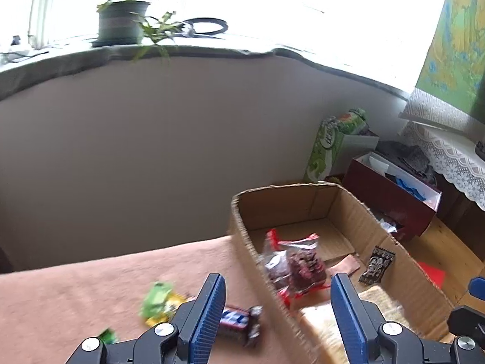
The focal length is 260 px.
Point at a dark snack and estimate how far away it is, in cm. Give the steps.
Position in the image: (380, 260)
Edges: (368, 284), (386, 249)
Size in the image = √((386 − 368)² + (284 − 249)²) = 39 px
Physical size ≈ 4.8 cm
Depth = focal length × physical size / size in the image = 260 × 4.8 / 39 = 32.0 cm
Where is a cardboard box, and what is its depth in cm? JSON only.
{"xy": [364, 180], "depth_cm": 76.9}
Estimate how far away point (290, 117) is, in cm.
77.4
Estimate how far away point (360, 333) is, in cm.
7.7
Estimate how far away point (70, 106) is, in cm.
41.8
